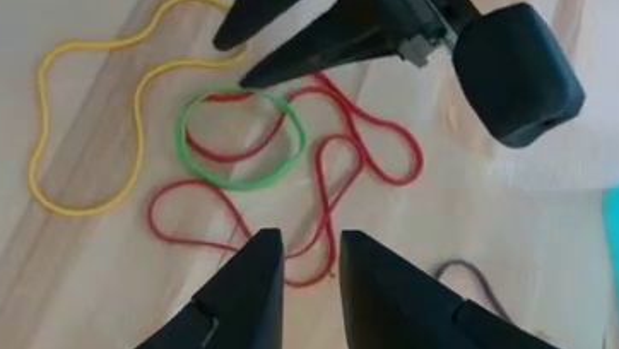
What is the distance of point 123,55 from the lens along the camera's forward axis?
0.26 meters

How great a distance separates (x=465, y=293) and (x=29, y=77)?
0.762 ft

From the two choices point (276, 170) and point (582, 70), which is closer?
point (276, 170)

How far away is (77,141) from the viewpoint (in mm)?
237

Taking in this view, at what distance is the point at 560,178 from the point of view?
1.104 feet

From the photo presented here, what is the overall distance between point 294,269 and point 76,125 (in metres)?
0.12

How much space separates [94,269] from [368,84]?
0.17 meters

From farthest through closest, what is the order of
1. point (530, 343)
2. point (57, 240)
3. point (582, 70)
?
point (582, 70)
point (57, 240)
point (530, 343)

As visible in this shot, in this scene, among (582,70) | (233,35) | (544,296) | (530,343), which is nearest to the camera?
(530,343)

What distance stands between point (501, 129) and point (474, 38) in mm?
31

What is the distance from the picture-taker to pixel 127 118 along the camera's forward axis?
24.9cm

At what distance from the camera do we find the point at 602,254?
330 mm

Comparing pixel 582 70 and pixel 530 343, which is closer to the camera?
pixel 530 343

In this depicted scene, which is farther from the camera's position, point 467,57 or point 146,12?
point 146,12

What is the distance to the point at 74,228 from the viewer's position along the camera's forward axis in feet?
0.74

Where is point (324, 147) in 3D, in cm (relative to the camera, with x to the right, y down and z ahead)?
(0.7, -1.4, 28.3)

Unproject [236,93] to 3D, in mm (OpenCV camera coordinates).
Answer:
(-36, -40, 274)

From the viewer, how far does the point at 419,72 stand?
1.056 ft

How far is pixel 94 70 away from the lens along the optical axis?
9.83 inches

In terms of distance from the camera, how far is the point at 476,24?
18.6cm

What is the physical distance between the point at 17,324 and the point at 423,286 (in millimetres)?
185

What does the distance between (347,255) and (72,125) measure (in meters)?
0.18

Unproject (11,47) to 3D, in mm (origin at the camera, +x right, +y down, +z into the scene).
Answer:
(-133, -57, 238)
